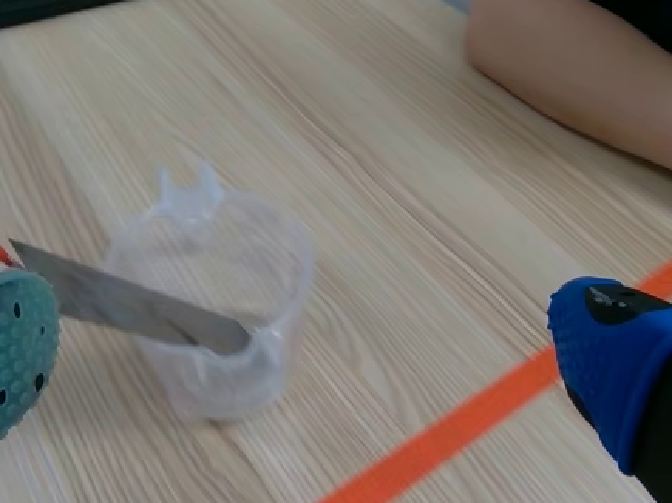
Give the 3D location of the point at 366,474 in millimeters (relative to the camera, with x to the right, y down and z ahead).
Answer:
(16, 114, 303)

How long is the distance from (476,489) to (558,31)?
0.340 m

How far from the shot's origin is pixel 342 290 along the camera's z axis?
379 mm

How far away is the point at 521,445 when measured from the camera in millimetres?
315

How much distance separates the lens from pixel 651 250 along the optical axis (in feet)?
1.342

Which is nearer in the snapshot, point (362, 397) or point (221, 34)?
point (362, 397)

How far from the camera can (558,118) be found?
0.487 metres

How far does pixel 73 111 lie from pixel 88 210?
11.2 centimetres

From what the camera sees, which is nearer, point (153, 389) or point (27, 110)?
point (153, 389)

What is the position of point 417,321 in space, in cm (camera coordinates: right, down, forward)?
(5.0, 4.3, 36.6)

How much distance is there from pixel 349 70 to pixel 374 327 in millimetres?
268

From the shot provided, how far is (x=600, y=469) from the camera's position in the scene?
30.7cm

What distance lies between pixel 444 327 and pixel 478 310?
0.086 ft

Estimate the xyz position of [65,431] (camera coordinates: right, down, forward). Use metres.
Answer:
(-0.141, 0.094, 0.313)

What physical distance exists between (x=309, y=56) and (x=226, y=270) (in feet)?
0.821

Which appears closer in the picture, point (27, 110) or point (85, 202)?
point (85, 202)

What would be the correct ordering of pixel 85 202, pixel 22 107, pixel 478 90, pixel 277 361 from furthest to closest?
pixel 478 90, pixel 22 107, pixel 85 202, pixel 277 361

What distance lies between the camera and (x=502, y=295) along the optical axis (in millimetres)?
380

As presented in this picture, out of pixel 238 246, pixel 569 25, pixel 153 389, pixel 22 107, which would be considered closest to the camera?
pixel 153 389

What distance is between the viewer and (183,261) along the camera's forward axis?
1.269 feet

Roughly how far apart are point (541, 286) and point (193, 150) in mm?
268

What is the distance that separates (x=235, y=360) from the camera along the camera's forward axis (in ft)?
0.892

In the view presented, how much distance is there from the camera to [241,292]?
14.75 inches
